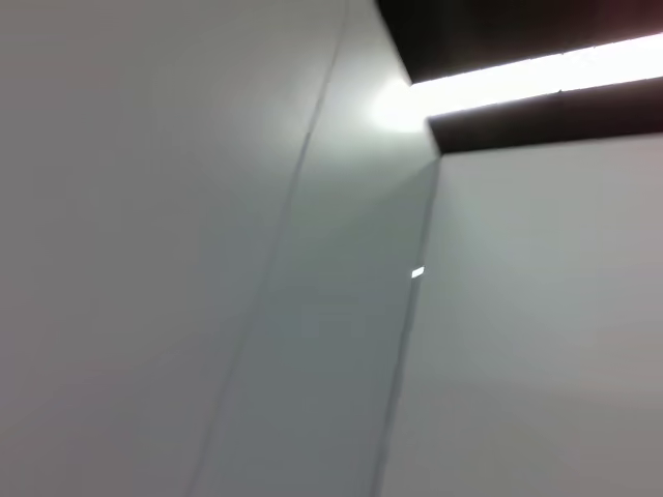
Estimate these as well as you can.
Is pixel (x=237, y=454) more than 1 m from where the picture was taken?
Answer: No
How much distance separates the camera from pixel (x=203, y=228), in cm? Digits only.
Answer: 62
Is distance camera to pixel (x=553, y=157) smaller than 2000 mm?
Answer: Yes
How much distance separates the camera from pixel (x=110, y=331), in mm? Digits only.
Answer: 522
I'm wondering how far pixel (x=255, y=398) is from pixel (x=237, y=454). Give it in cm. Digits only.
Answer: 6
